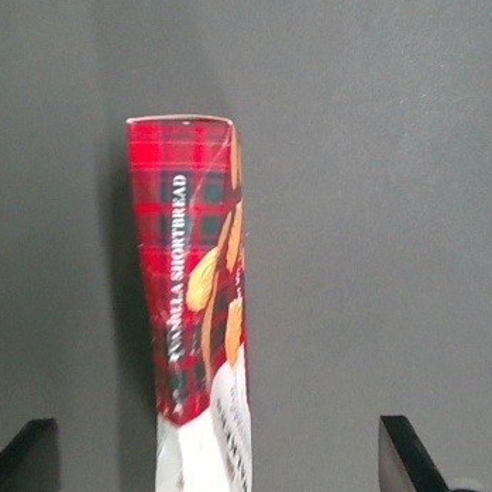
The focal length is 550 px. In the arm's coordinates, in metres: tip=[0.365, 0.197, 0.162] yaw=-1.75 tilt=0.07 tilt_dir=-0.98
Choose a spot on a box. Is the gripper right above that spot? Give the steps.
Box: pixel (202, 353)
Where the gripper would land: (218, 325)
Offset right in the picture ≈ -0.007 m
Offset up in the picture ≈ -0.002 m
Picture right, in the arm's axes = (cos(yaw), sin(yaw)) = (cos(-1.75), sin(-1.75)) = (-0.178, -0.984)
Picture up, in the arm's axes = (-sin(yaw), cos(yaw)) = (0.984, -0.178)
Move = offset right × picture right + offset up × picture up = -0.007 × (-0.178, -0.984) + (-0.002) × (0.984, -0.178) = (-0.001, 0.007) m
New position = tip + move = (0.365, 0.197) + (-0.001, 0.007) = (0.364, 0.204) m
Distance to move = √((-0.001)² + 0.007²) = 0.007 m
Lined up (within 0.02 m)? 0.007 < 0.02, so yes
